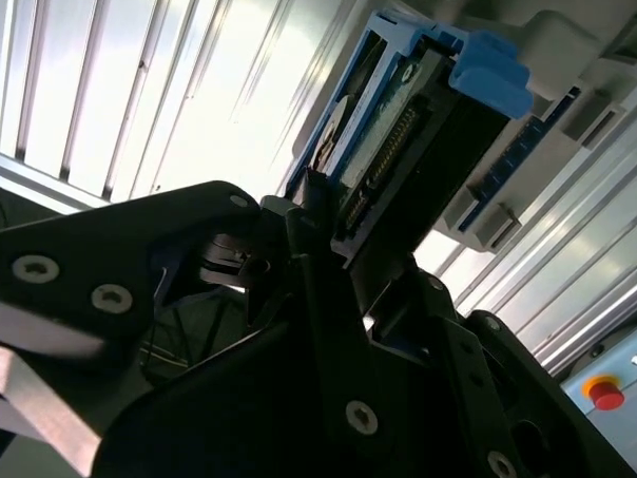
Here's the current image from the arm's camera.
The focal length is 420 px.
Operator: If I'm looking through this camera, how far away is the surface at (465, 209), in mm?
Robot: The depth is 356 millimeters.
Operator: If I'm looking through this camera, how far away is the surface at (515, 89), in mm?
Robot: The depth is 95 millimeters.
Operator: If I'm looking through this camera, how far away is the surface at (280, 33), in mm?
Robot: The depth is 313 millimeters.
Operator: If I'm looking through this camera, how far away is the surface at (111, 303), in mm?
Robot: The depth is 68 millimeters.
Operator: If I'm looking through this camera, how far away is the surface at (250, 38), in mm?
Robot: The depth is 316 millimeters.
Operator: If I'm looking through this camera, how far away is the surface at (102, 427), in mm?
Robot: The depth is 60 millimeters.
